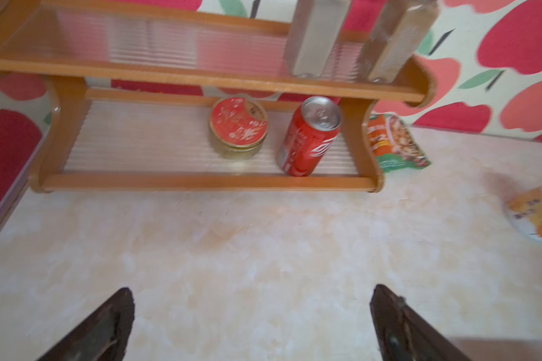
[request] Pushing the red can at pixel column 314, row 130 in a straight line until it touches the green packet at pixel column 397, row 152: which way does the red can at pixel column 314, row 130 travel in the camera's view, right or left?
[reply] right
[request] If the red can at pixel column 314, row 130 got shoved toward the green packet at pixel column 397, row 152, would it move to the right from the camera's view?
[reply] yes
